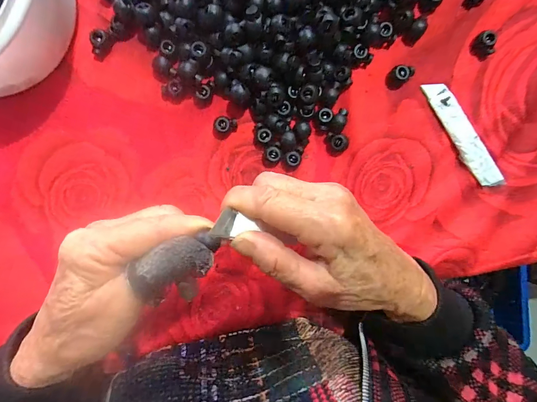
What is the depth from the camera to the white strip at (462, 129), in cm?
26.0
